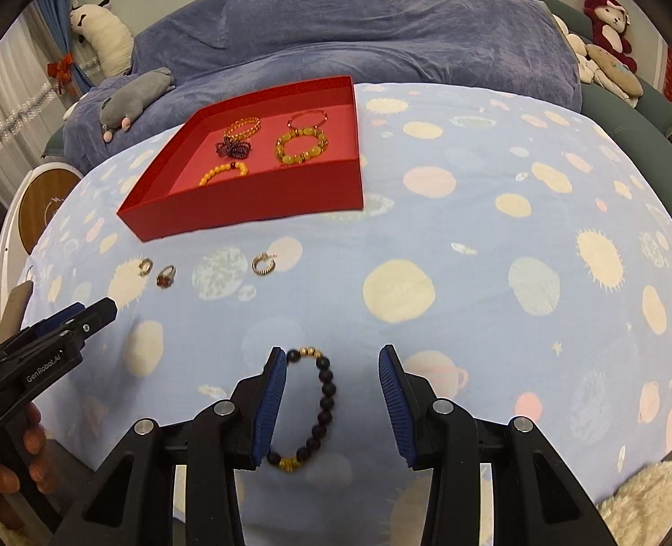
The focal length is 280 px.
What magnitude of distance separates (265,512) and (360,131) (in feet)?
1.20

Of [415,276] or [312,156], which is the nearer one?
[415,276]

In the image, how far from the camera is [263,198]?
21.1 cm

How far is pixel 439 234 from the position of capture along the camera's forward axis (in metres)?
0.20

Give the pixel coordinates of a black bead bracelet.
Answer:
[323,401]

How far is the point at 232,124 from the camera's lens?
362 mm

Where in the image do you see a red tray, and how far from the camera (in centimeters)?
(249, 205), 21.7 centimeters

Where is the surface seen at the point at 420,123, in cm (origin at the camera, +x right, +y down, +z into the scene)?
(10.6, -18.8, 30.1)

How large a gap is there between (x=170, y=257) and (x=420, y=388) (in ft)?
0.79

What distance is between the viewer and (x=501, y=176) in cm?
22.8

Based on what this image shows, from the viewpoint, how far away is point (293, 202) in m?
0.21

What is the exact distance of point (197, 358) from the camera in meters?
0.17

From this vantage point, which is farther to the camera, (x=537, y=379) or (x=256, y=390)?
(x=537, y=379)

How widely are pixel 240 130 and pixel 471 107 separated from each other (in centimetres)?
34.6

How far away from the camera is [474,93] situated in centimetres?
36.3

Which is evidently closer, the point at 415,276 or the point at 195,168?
the point at 415,276

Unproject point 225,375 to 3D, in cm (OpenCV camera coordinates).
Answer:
(-7.1, 6.5, 15.9)

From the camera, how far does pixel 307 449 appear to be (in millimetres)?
127

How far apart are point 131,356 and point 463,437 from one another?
0.771 feet
